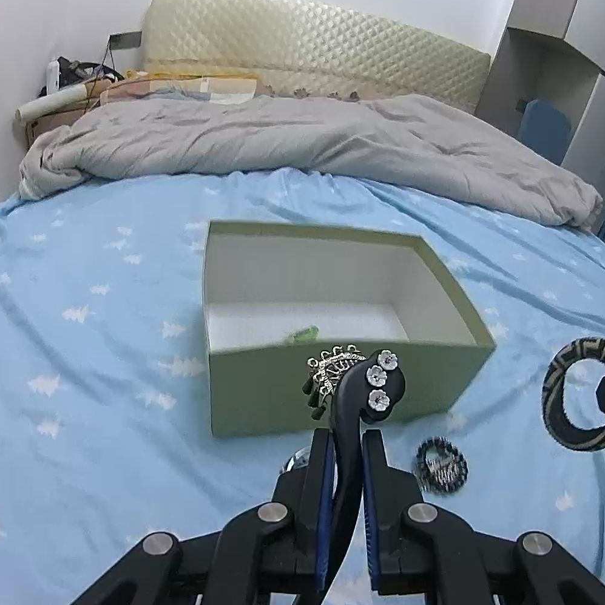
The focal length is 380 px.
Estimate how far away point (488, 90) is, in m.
1.669
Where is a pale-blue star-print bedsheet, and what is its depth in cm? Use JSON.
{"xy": [48, 434], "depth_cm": 25.1}
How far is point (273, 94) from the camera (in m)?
1.366
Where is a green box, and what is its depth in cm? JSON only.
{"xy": [369, 289], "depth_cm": 46.6}
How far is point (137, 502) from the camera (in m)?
0.242
